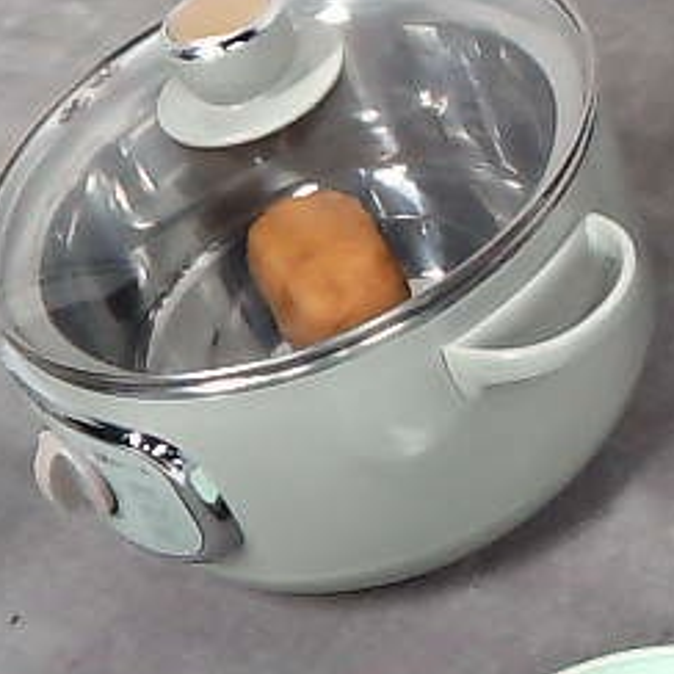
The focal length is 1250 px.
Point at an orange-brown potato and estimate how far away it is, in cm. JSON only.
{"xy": [321, 266], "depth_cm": 47.3}
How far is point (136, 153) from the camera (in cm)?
51.3
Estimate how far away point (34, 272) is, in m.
0.473
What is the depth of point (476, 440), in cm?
41.8
